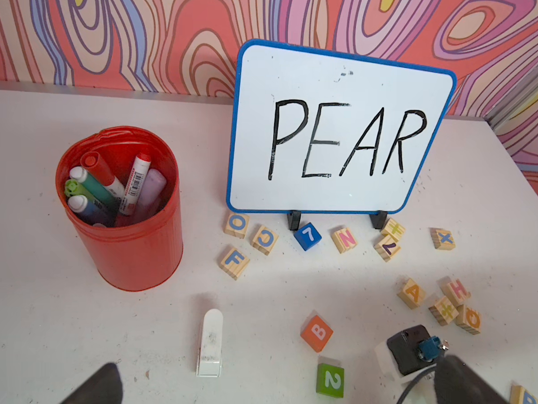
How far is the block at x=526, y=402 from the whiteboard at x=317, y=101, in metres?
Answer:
0.465 m
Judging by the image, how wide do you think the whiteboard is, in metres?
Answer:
0.207 m
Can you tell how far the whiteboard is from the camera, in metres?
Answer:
0.380 m
